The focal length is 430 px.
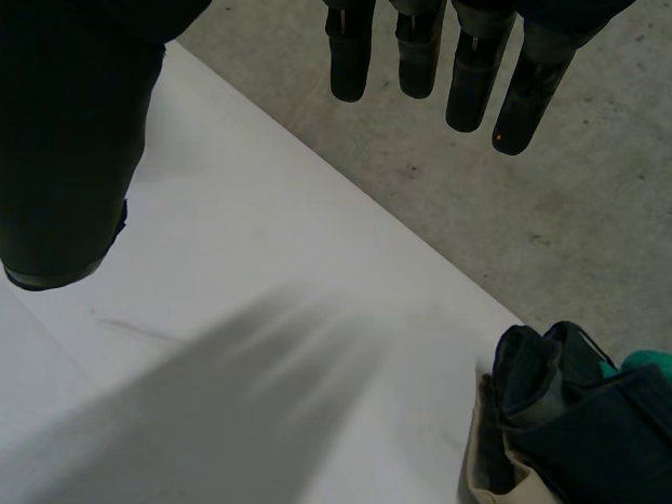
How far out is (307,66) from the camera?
0.683 meters

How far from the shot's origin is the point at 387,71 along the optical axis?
637 millimetres

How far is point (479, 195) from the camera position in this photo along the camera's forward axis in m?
0.624

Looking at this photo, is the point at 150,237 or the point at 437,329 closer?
the point at 150,237

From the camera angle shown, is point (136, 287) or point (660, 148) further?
point (660, 148)

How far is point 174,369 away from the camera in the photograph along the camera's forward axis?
0.686ft

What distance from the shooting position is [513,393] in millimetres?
290

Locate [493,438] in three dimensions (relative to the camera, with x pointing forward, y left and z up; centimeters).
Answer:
(29.9, -11.1, -13.2)

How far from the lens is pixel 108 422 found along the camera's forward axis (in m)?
0.171

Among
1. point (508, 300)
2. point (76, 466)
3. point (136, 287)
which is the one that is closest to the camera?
point (76, 466)

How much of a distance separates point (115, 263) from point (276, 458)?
14.0cm

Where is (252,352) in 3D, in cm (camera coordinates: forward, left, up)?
(24.9, 4.9, -5.9)

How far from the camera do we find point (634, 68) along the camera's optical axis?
0.523 meters

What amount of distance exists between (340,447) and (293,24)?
0.654 meters

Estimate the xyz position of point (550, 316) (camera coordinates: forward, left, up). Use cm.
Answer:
(62.0, -31.2, -9.5)

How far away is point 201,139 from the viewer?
456 mm

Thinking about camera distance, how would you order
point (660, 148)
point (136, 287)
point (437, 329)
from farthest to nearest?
point (660, 148) → point (437, 329) → point (136, 287)

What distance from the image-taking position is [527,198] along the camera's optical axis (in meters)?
0.599

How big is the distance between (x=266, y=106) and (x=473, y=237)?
0.407 metres

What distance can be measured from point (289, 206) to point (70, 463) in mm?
325

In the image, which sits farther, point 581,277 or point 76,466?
point 581,277

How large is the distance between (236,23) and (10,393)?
71.3 centimetres

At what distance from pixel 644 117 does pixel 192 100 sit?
570mm
